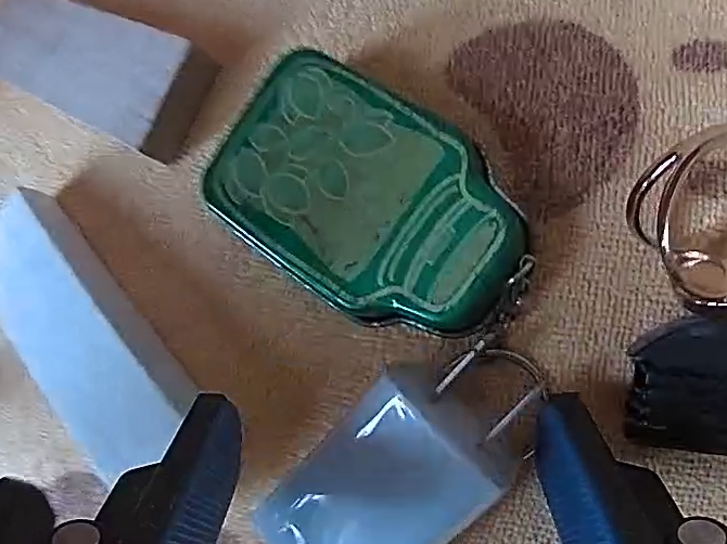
the spot where the white charger at [390, 496] is: what camera-relative move (left/right, up/down, forward/back) gets the green tin at [362, 193] there? (Unit: meters)
0.005 m right, 0.055 m down, 0.012 m back
Estimate the width of the green tin at [362, 193]: is it above 0.02 m?
Yes
